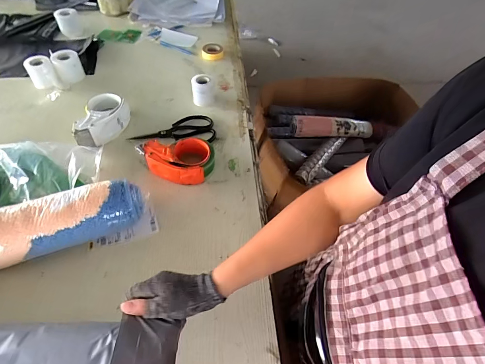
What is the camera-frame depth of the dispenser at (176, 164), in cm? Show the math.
Opposite edges: (138, 151), (212, 146)
Actual size parallel to the image plane ≈ 16.4 cm
Size in pixels = √((212 − 138)² + (151 − 146)²) = 74 px
Focal length ≈ 300 px
Depth = focal length × actual size ÷ size in pixels = 300 × 16.4 ÷ 74 = 66.5 cm
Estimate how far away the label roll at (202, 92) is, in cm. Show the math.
Opposite edges: (202, 74), (202, 107)
Actual size parallel to the image plane ≈ 9.1 cm
Size in pixels = 107 − 74 = 33 px
Depth = focal length × actual size ÷ size in pixels = 300 × 9.1 ÷ 33 = 82.7 cm
